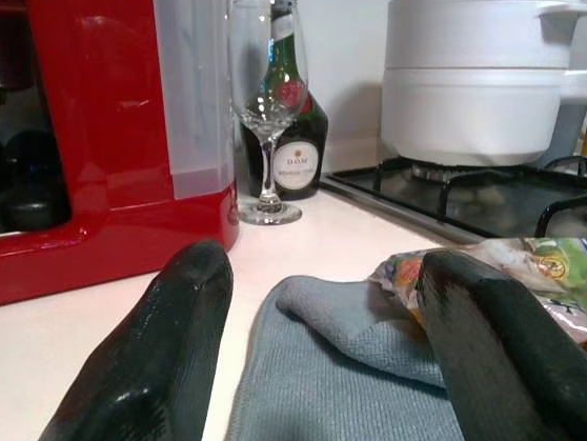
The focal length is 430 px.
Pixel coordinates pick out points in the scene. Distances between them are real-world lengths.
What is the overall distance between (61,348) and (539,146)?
46.5 centimetres

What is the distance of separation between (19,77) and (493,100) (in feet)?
1.33

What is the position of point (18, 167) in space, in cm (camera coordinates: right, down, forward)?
(-24.7, -4.7, 38.1)

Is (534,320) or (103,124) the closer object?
(534,320)

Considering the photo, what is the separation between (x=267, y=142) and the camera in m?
0.42

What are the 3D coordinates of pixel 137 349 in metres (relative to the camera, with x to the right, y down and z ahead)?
(-0.023, 0.019, 0.063)

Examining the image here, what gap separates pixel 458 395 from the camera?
0.283ft

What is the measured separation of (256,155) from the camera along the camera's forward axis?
0.46m

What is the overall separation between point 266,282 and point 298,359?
101 mm

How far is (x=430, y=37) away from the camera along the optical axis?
0.42 m

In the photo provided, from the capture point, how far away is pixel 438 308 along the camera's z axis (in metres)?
0.09

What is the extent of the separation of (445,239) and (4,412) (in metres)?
0.33

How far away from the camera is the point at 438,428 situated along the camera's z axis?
0.511 ft

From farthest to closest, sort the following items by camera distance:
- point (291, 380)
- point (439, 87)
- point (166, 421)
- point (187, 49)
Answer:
1. point (439, 87)
2. point (187, 49)
3. point (291, 380)
4. point (166, 421)

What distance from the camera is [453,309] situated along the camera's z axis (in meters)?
0.09

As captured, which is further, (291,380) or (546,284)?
(546,284)

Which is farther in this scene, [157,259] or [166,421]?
[157,259]

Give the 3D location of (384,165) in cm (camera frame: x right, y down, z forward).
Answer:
(10.7, -6.4, 50.4)

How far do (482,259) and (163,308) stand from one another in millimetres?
213

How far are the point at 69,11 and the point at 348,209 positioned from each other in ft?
1.00

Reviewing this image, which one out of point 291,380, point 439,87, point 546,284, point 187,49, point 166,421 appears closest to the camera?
point 166,421

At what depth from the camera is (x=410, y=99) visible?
451 mm

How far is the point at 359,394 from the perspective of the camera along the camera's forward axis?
176mm
